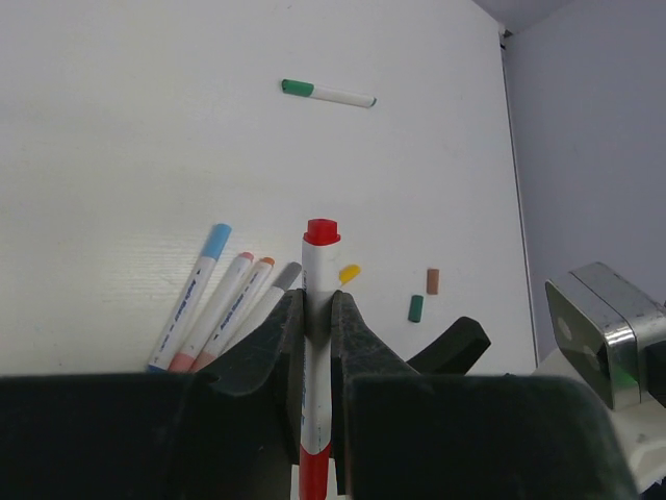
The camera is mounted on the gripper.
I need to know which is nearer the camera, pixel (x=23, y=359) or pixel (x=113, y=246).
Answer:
Pixel (x=23, y=359)
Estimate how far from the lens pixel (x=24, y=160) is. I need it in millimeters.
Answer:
About 247 mm
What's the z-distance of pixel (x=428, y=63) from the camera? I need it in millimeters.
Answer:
About 555 mm
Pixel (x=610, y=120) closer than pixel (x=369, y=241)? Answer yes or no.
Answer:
No
